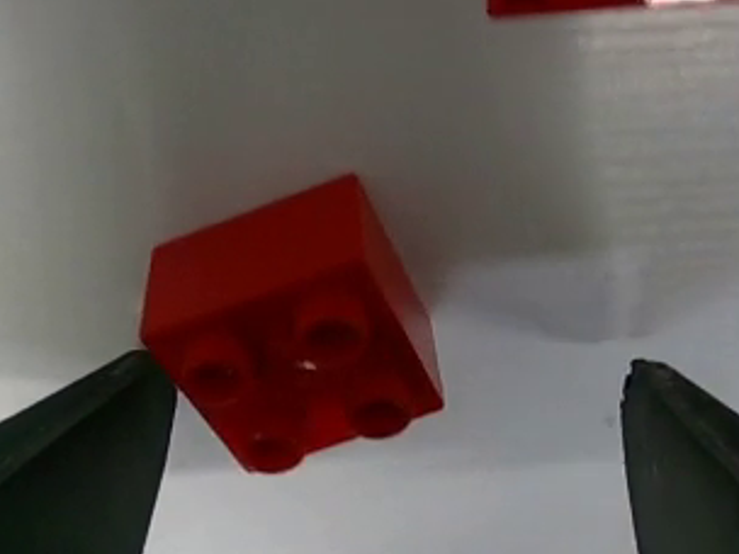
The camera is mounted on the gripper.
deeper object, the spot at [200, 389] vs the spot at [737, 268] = spot at [737, 268]
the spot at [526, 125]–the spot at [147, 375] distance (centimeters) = 6.6
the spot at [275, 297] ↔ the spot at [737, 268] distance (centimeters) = 7.5
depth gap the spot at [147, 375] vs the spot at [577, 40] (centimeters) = 2.1
